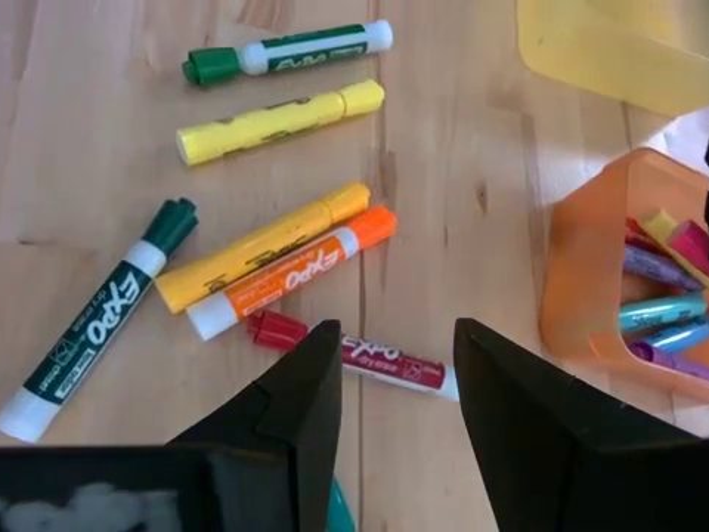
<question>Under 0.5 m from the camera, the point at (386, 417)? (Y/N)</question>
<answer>Y</answer>
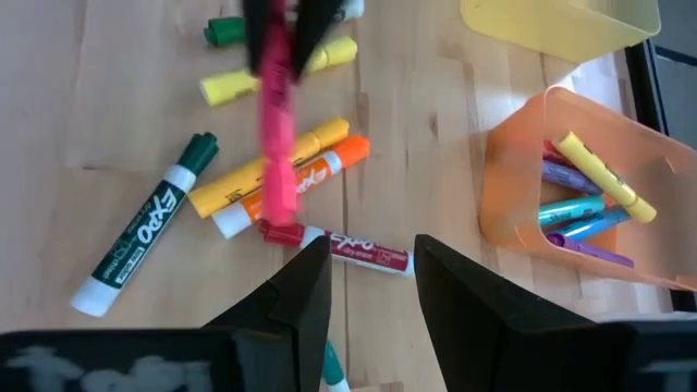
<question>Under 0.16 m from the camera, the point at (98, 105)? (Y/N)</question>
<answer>N</answer>
